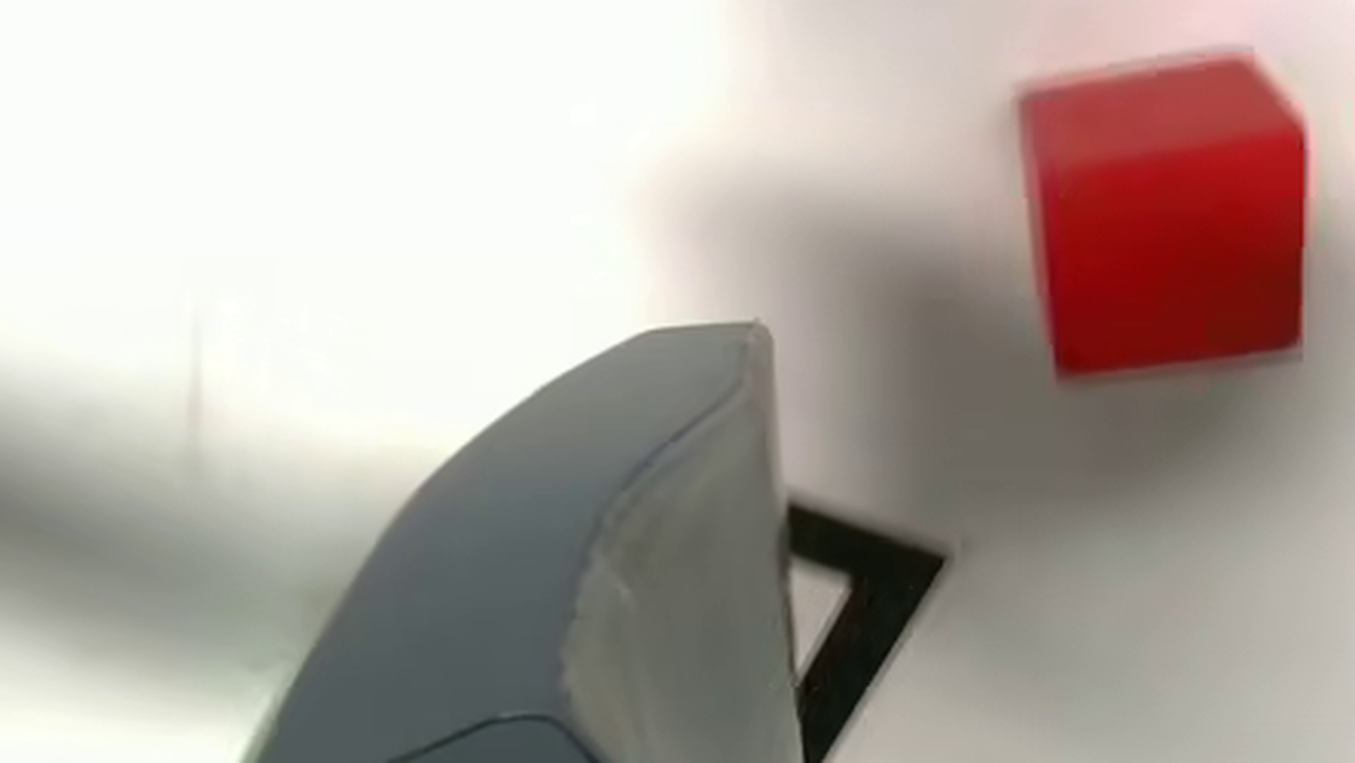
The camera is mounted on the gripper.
I need the actual distance from the thin black strip located at (892, 572) to the red cube located at (1170, 166), not the on-screen one.
A. 257 millimeters B. 63 millimeters C. 127 millimeters
=> C.
Is the red cube's width bigger than 76 millimeters?
A. No B. Yes
=> A.
What's the z-distance of the thin black strip located at (892, 572) from the camera?
A. 169 millimeters B. 279 millimeters
=> B.
What's the depth to the red cube?
A. 94 millimeters B. 179 millimeters
=> B.
